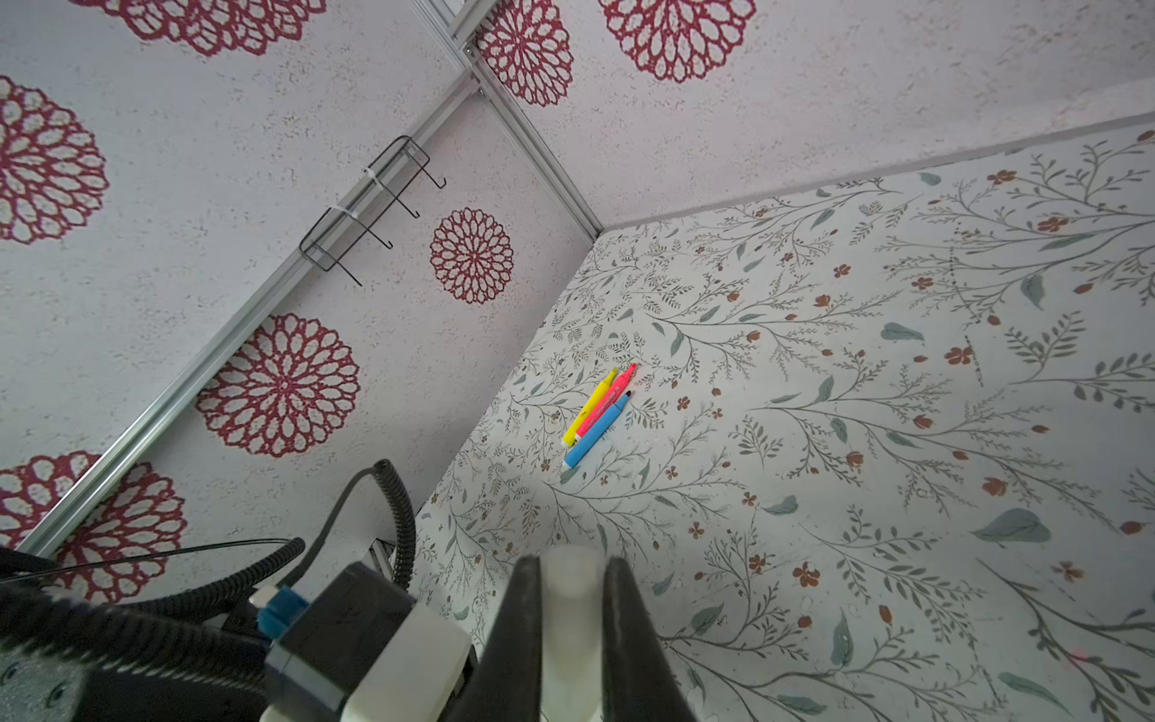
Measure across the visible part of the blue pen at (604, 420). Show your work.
Physical size ~ 12.2 cm
Edges: (565, 467), (629, 391)
Apparent size = sqrt((629 - 565)**2 + (467 - 391)**2) = 99 px
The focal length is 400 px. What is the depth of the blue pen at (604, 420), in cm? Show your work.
Depth = focal length * physical size / apparent size = 400 * 12.2 / 99 = 49.3 cm
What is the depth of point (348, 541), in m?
0.701
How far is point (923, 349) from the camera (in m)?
0.335
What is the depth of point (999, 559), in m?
0.242
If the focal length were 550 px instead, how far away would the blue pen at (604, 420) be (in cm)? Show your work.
Depth = focal length * physical size / apparent size = 550 * 12.2 / 99 = 67.8 cm
